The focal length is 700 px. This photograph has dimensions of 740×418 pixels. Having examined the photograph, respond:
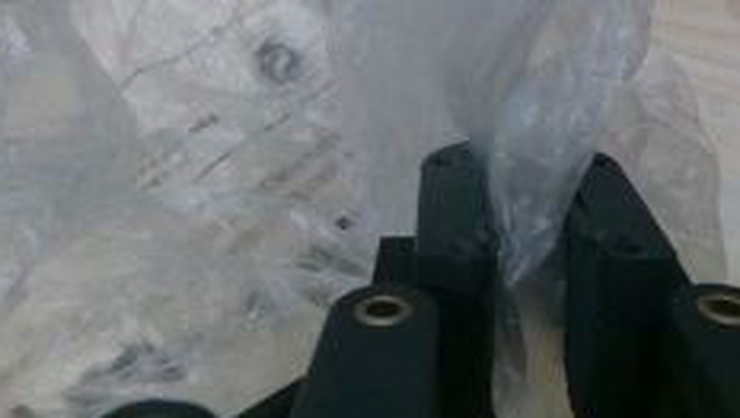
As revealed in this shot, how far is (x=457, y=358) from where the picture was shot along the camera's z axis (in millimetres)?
80

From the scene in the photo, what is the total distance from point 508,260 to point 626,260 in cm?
1.9

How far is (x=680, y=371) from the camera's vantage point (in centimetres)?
6.6

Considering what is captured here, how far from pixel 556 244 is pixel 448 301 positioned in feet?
0.063

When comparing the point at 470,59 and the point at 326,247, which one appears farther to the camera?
the point at 326,247

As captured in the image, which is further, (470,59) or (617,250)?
(470,59)

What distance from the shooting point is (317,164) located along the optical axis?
0.176 metres

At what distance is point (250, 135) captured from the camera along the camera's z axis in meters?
0.181

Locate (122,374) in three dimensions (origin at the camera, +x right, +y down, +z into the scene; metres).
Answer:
(-0.055, 0.037, 0.169)

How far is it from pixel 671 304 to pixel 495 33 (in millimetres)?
49

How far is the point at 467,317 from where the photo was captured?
7.8 cm

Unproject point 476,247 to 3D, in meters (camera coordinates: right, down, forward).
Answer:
(0.012, 0.004, 0.078)

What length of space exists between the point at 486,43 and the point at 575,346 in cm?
4.7

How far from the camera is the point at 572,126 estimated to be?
0.091m

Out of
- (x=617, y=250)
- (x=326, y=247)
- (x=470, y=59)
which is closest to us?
(x=617, y=250)

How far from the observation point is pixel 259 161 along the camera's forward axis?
0.589 feet

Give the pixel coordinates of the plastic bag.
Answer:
(180, 138)

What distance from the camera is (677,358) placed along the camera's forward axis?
6.7 centimetres
